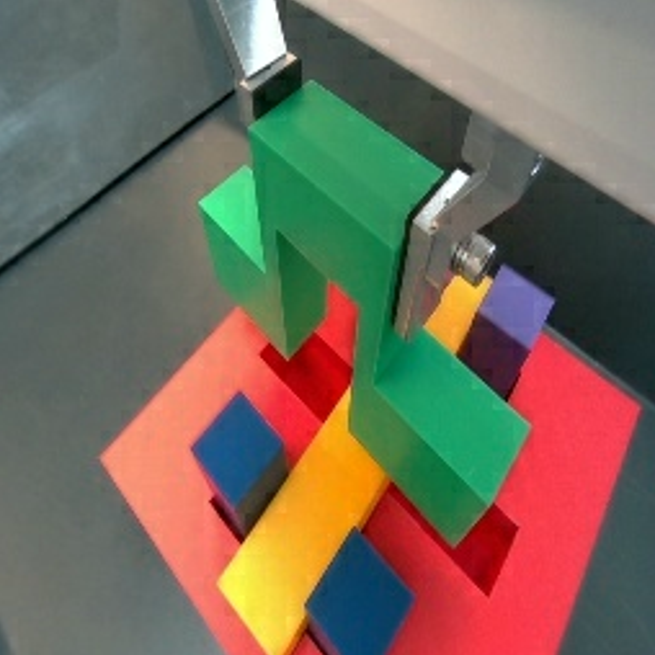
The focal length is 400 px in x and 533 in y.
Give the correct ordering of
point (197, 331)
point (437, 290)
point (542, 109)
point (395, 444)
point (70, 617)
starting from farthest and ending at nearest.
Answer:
point (197, 331), point (70, 617), point (395, 444), point (437, 290), point (542, 109)

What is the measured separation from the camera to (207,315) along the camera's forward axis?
33.9 cm

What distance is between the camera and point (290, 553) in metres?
0.183

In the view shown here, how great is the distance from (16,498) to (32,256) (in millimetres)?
178

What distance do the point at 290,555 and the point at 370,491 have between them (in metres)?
0.044

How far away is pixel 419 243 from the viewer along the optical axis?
0.109 meters

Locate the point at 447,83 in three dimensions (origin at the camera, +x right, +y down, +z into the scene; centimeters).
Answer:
(2.2, -3.4, 7.4)

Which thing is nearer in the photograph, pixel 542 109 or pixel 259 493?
pixel 542 109

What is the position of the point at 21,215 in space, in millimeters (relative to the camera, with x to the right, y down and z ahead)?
(-281, -77, 361)

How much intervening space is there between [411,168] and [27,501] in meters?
0.303

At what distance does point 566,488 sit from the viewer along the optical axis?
0.735ft

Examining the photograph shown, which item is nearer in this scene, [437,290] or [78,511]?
[437,290]

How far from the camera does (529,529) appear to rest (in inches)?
8.44

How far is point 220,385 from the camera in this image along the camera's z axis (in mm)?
250

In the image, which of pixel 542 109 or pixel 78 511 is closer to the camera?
pixel 542 109

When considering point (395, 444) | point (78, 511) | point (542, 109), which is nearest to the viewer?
point (542, 109)

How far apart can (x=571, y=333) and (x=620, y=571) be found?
0.131 metres

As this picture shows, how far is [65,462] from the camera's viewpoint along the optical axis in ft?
0.929

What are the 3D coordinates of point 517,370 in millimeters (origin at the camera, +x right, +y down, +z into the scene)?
(99, 17, 211)

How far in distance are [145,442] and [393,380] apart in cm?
15.7

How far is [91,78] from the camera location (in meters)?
0.391

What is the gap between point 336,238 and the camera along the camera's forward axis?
0.421 feet

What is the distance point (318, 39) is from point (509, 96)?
0.327 meters
